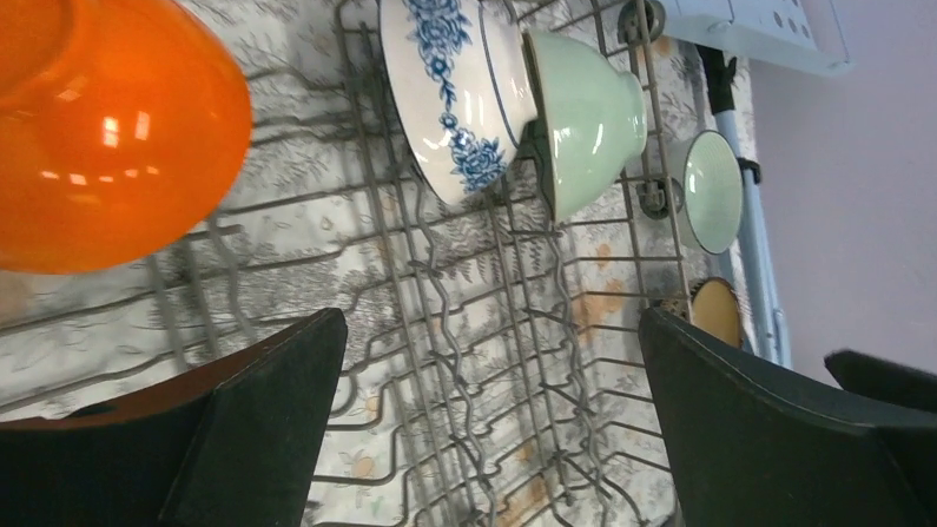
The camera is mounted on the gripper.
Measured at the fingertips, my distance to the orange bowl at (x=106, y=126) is 133 millimetres.
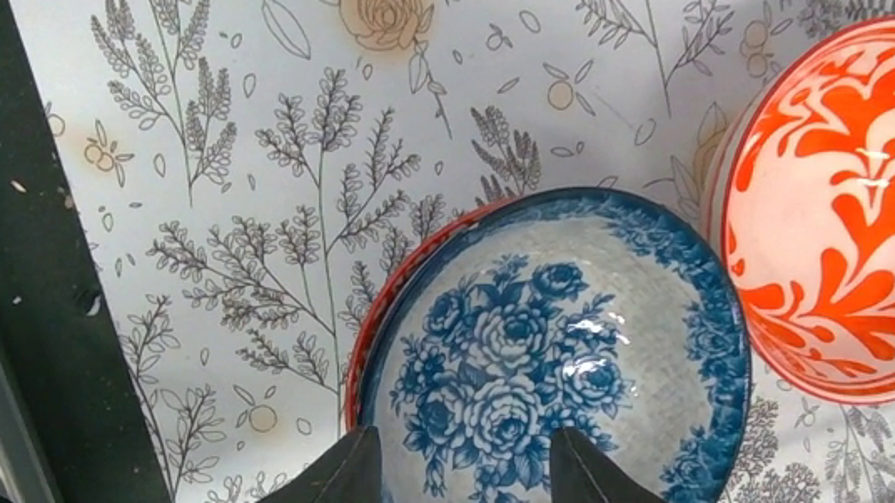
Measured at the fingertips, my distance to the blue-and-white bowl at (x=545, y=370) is 88 millimetres.
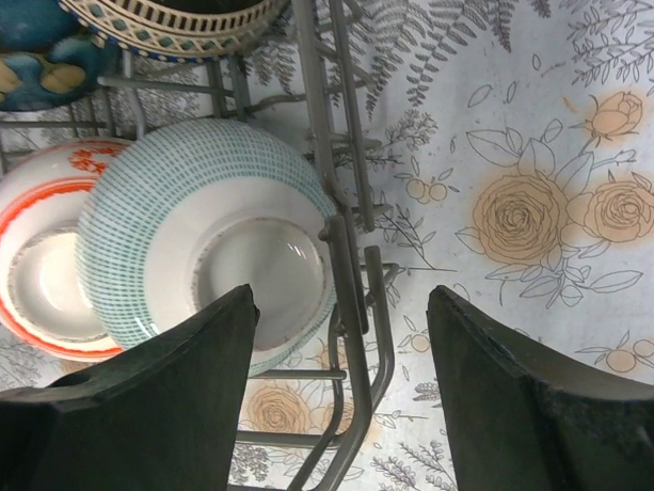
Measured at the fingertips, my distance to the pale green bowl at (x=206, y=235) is 49 millimetres.
